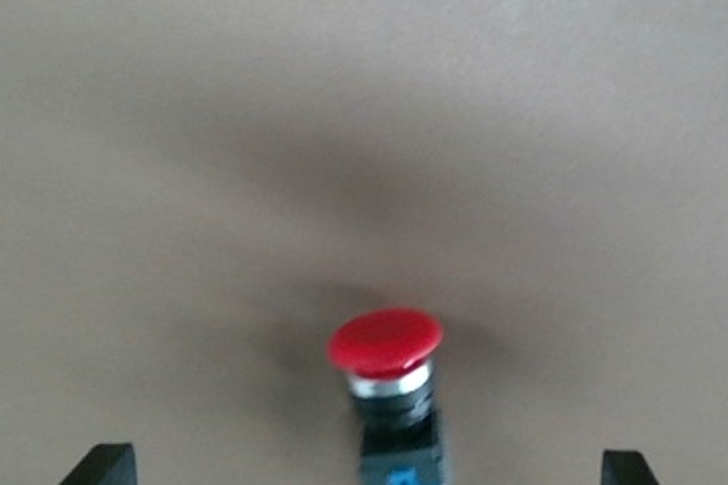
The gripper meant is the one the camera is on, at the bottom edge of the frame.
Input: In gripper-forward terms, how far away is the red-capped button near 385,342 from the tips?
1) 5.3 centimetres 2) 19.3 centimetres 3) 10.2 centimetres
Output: 3
